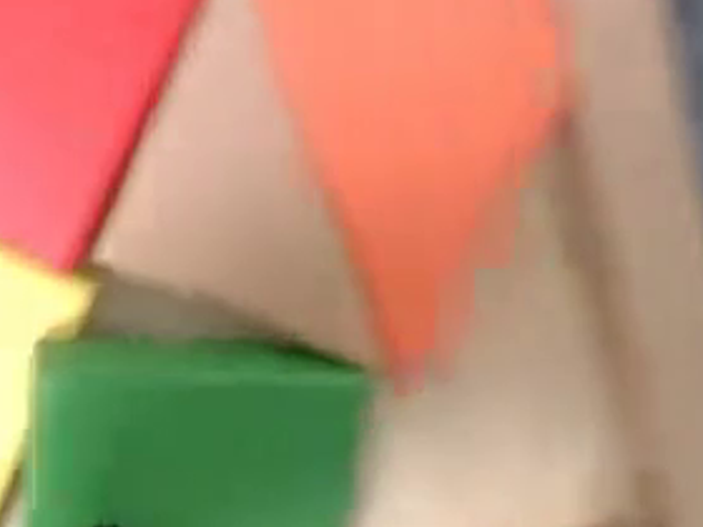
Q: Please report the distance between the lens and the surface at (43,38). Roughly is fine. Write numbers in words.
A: eleven centimetres
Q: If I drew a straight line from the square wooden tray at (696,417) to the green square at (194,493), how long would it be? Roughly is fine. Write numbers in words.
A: six centimetres
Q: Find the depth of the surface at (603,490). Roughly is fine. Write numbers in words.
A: fourteen centimetres
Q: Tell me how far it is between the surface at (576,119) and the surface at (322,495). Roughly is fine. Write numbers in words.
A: five centimetres
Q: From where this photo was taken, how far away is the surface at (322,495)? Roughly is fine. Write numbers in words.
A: twelve centimetres
